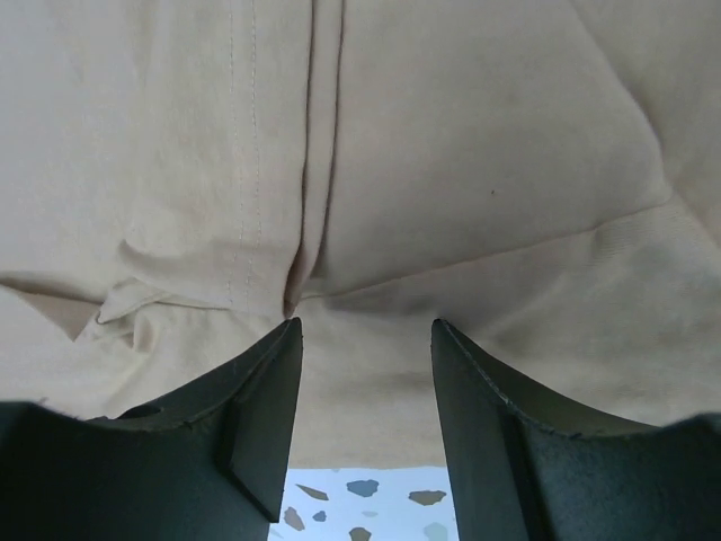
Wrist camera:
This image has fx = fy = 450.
**Question:** Please report the left/right offset of the tan cloth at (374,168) from the gripper. Answer in inches.
**Answer:** right by 0.1 in

**Question:** Question for the scene: gripper goes 3 in ahead in its facing direction — is the tan cloth still beyond it?
[A] Yes
[B] No
**Answer:** B

